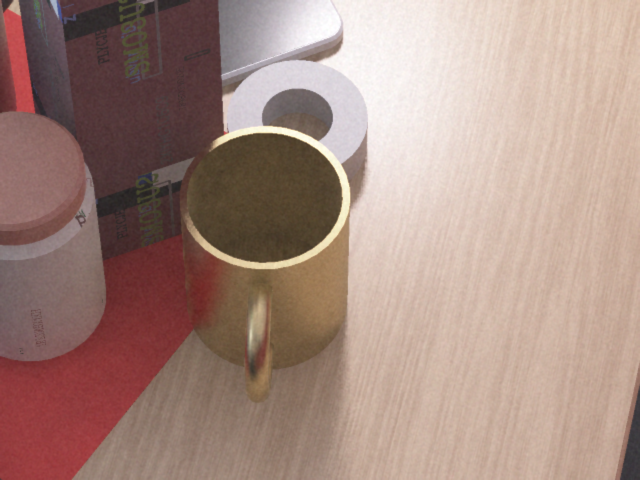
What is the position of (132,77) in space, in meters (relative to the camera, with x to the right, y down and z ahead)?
(-0.076, -0.065, 1.095)

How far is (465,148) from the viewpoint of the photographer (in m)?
1.23

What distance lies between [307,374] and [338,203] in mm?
80

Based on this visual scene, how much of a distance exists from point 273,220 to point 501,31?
0.513 feet

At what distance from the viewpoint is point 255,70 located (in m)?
1.25

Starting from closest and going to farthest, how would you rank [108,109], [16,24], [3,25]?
[108,109] < [3,25] < [16,24]

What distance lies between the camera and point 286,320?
44.76 inches

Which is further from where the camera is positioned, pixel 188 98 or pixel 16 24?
pixel 16 24

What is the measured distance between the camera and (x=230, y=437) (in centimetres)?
115.3

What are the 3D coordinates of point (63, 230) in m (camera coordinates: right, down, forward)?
(-0.104, -0.004, 1.099)

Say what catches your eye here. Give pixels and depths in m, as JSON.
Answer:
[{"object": "mug", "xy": [265, 221], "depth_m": 1.194}]

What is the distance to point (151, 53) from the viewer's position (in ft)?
3.56

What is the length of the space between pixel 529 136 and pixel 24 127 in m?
0.25

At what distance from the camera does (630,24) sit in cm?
127.0

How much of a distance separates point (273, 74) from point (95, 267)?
14.4 centimetres

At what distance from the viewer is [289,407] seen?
3.809ft

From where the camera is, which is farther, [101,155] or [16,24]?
[16,24]

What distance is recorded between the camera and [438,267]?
119.9 cm
